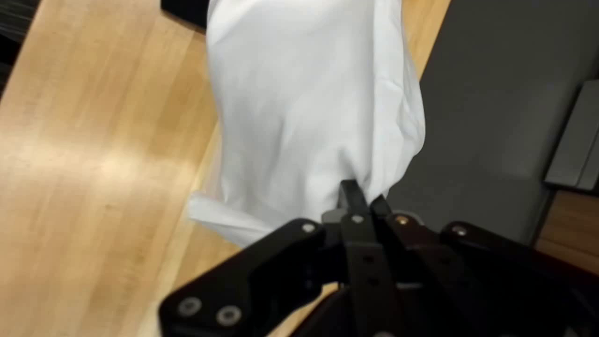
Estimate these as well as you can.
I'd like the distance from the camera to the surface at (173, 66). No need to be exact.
Estimated at 50 centimeters.

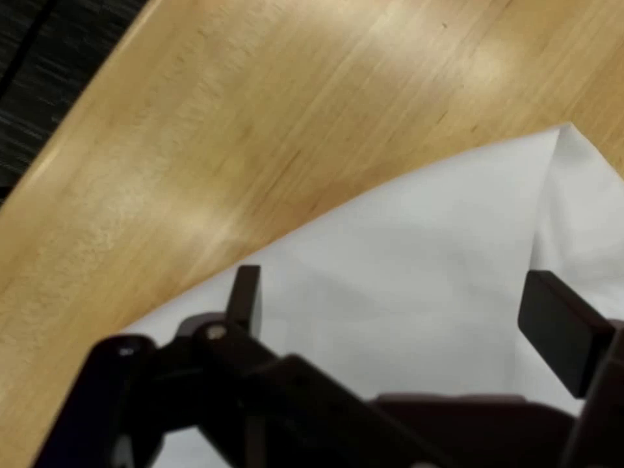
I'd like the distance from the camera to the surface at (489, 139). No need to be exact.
Estimated at 22 centimeters.

